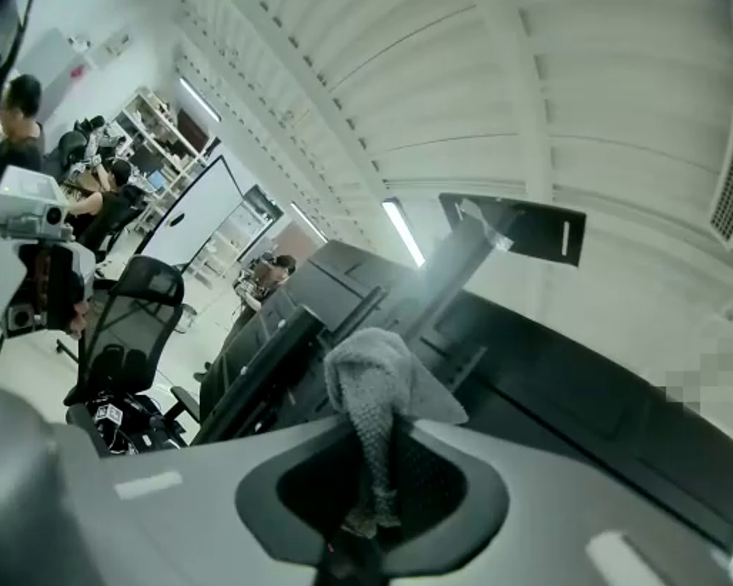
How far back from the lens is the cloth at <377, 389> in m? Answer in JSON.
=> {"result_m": 0.09}
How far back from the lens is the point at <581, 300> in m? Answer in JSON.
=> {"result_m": 1.34}
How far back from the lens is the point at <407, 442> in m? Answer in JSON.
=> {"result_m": 0.08}
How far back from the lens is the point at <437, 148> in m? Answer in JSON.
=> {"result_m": 1.49}
